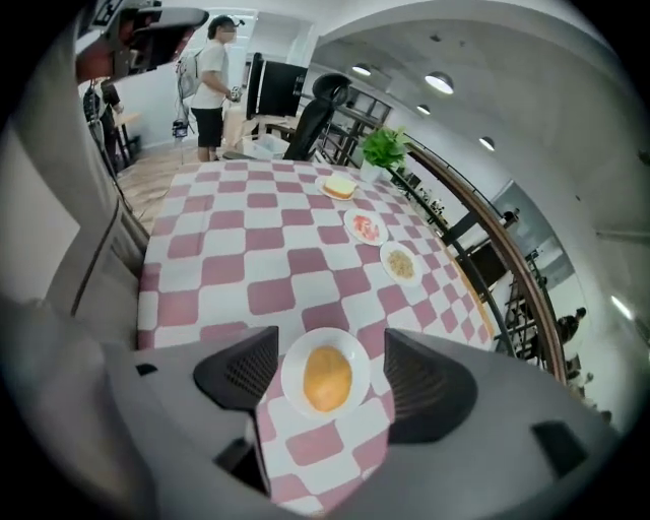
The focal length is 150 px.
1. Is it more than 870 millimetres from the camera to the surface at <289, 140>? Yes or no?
yes
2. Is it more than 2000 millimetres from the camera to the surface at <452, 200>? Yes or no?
yes
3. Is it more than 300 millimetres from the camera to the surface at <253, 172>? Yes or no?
yes
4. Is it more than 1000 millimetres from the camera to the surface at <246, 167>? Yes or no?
no
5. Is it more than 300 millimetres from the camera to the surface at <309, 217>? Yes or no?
yes
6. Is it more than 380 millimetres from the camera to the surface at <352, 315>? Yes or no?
no
